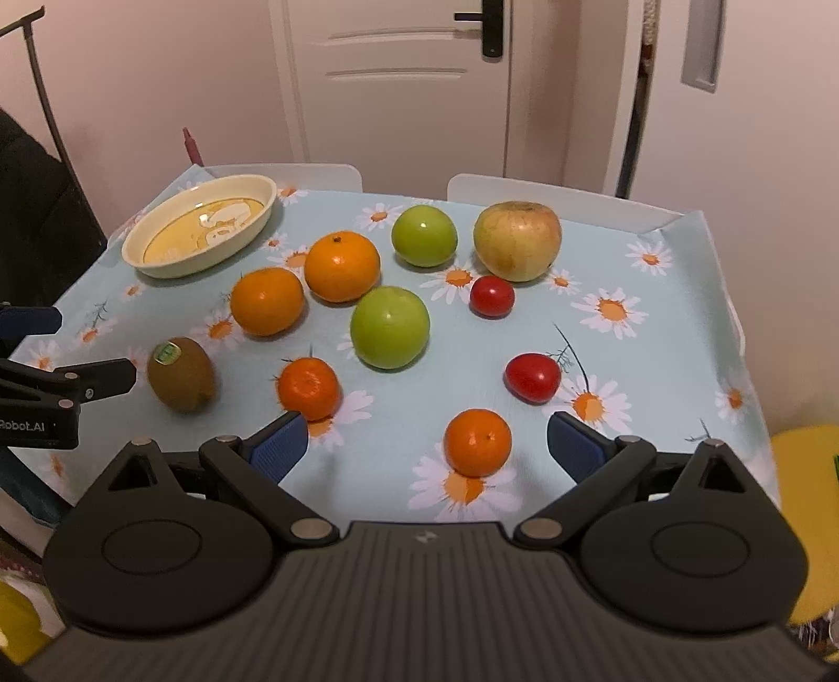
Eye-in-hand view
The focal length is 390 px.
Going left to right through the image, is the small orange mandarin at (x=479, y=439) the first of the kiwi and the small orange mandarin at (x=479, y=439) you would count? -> no
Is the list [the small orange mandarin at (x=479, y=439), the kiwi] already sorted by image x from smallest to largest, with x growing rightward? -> no
